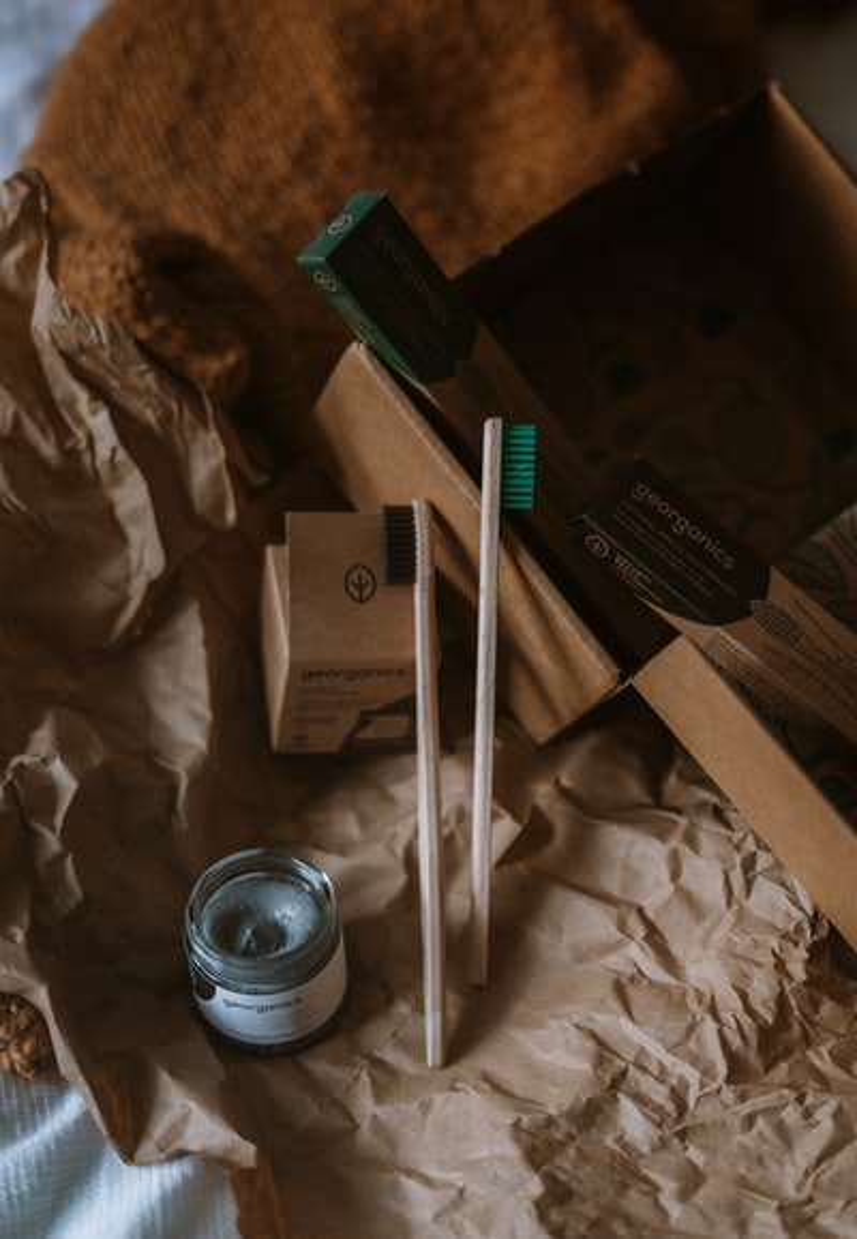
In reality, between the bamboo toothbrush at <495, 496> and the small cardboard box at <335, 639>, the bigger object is the bamboo toothbrush.
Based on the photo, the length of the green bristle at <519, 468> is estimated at 27 millimetres.
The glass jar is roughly 50 millimetres across.
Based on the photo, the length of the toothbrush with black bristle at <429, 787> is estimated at 186 millimetres.
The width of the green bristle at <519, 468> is 10 millimetres.
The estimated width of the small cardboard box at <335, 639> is 51 millimetres.
